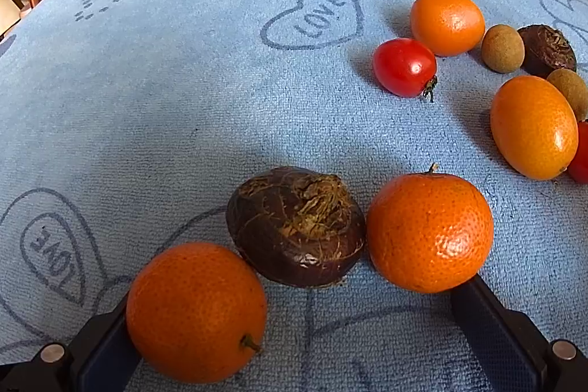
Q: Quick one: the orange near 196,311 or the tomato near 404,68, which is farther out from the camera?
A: tomato
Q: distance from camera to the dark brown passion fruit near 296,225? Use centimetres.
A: 9.1
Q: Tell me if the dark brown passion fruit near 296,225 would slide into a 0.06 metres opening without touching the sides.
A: yes
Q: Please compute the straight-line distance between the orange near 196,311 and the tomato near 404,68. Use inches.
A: 4.8
